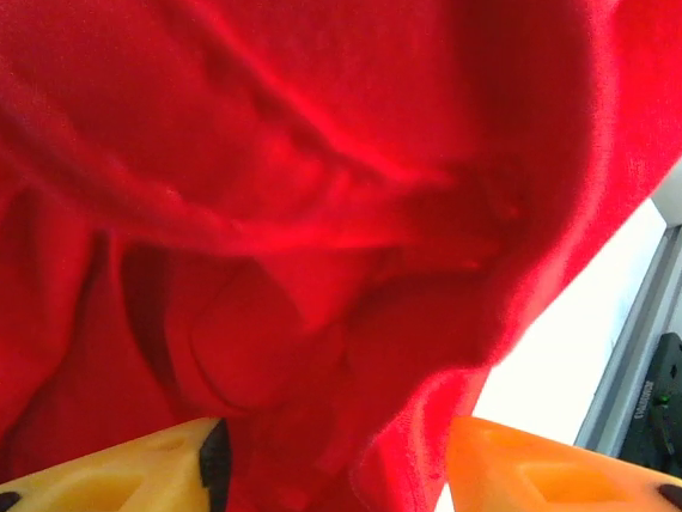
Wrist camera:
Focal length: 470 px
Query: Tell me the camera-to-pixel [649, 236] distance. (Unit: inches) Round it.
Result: Approximately 19 in
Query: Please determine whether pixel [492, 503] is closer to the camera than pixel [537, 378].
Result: Yes
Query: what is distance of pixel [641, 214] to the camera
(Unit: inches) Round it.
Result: Approximately 19 in
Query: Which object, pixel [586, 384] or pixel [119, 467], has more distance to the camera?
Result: Pixel [586, 384]
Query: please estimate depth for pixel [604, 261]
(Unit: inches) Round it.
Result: Approximately 16 in
